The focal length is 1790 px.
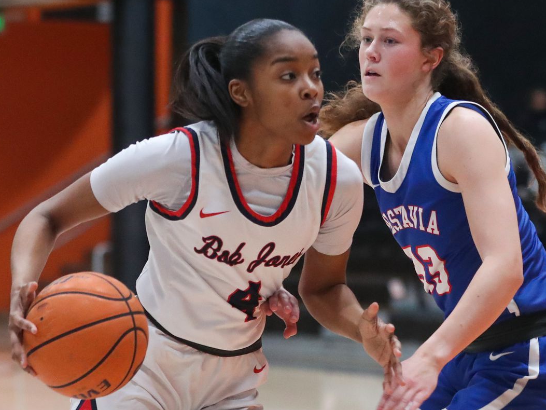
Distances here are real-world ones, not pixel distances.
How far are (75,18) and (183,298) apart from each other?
1800 cm

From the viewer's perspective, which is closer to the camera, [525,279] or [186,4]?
[525,279]

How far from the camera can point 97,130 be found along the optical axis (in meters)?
22.5

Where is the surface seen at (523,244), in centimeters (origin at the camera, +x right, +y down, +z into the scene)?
(68, 11, 488)

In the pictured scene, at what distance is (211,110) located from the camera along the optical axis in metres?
4.61

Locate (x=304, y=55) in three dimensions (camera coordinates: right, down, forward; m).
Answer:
(0.08, -0.36, 4.37)

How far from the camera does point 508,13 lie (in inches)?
842

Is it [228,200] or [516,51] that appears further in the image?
[516,51]

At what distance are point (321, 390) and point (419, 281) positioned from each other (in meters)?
3.74

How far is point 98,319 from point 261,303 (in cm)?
76

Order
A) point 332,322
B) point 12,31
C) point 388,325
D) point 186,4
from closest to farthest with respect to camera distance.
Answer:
point 388,325
point 332,322
point 186,4
point 12,31

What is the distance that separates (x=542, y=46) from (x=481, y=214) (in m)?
18.0

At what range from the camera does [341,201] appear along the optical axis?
4.79m

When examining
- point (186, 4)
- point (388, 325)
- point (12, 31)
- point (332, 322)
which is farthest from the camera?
point (12, 31)

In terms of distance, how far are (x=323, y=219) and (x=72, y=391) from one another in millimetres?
994

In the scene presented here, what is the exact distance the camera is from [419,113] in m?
5.01

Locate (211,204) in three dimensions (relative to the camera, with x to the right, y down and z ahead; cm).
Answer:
(-16, 0, 451)

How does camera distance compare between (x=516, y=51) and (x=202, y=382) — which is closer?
(x=202, y=382)

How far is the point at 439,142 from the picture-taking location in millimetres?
4733

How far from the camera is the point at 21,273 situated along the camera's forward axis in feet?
13.8

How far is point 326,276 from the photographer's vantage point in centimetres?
509

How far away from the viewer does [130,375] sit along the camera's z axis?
4.21 meters

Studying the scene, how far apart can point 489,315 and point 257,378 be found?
2.86 ft
